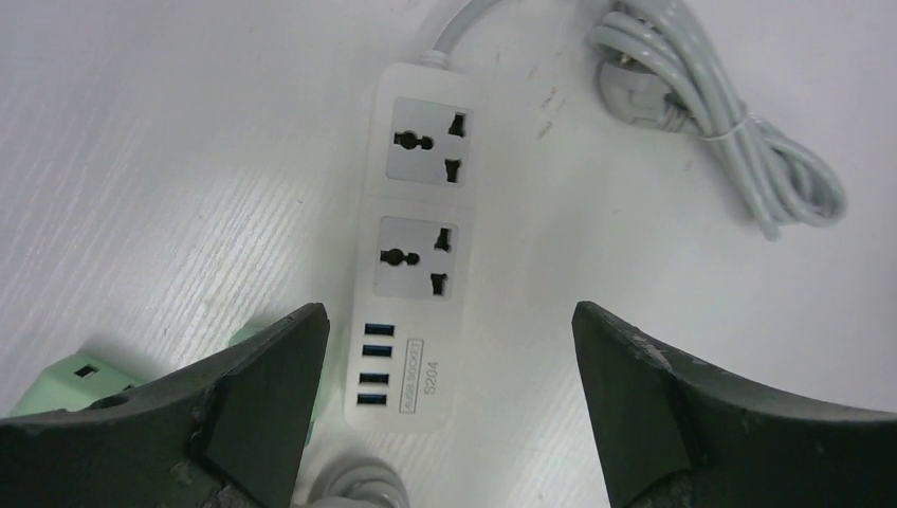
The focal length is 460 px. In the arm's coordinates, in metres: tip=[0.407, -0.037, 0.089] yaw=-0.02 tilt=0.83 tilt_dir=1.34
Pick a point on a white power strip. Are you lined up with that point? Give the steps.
White power strip: pixel (416, 228)
Going straight down, the gripper lands at: (424, 290)
Offset right in the picture ≈ -0.003 m
Offset up in the picture ≈ 0.027 m
Picture right, in the arm's axes = (cos(yaw), sin(yaw)) = (cos(-0.02), sin(-0.02)) = (1.000, -0.020)
Picture up, in the arm's axes = (-sin(yaw), cos(yaw)) = (0.020, 1.000)
Move = offset right × picture right + offset up × picture up = -0.003 × (1.000, -0.020) + 0.027 × (0.020, 1.000) = (-0.002, 0.027) m
New position = tip + move = (0.407, -0.037) + (-0.002, 0.027) = (0.405, -0.010) m
Distance to move = √((-0.002)² + 0.027²) = 0.027 m
Lined up (within 0.02 m)? 0.027 ≥ 0.02, so no
